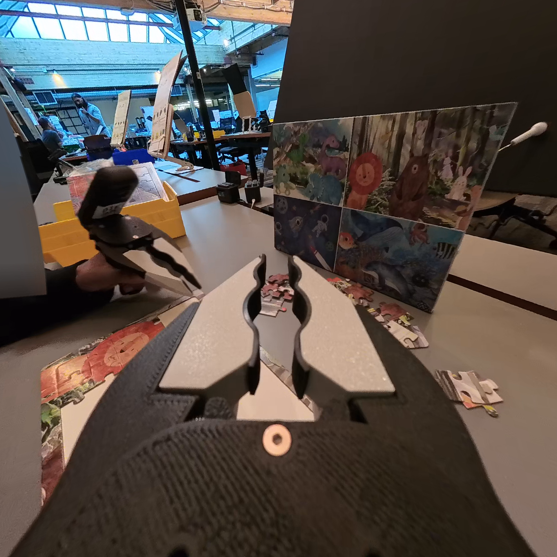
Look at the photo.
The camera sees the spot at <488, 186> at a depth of 249 millimetres.
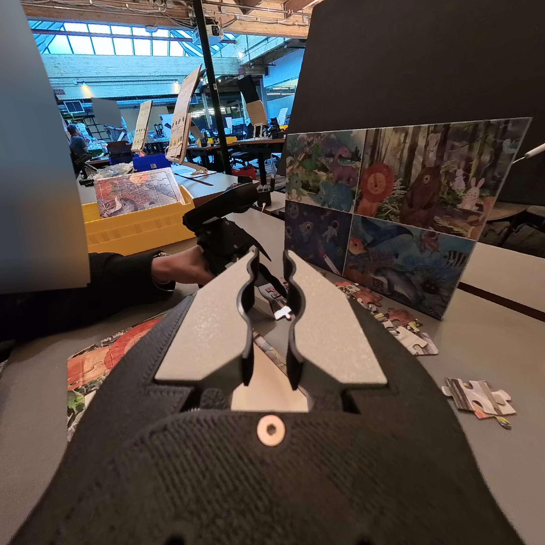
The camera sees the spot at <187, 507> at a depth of 40 millimetres.
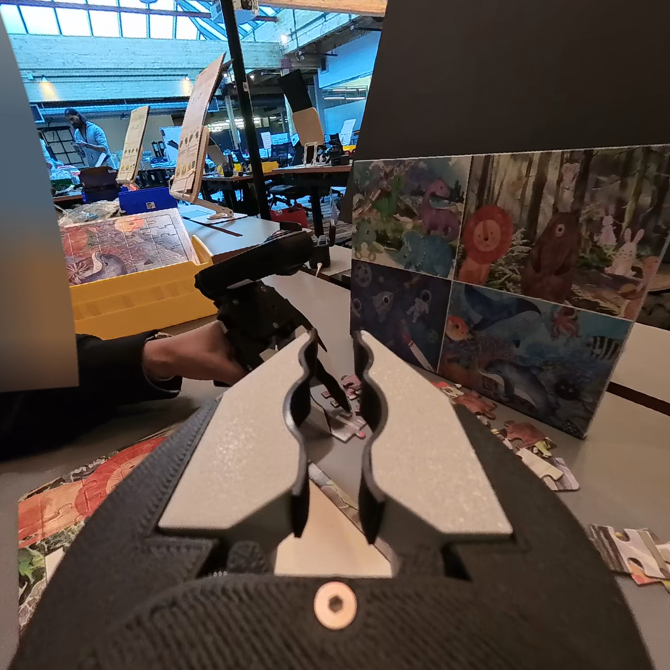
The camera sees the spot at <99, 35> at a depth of 5298 millimetres.
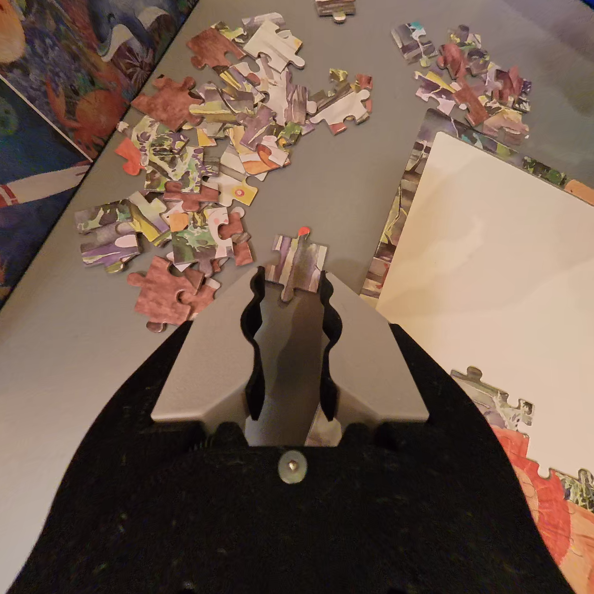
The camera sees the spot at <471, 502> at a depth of 45 millimetres.
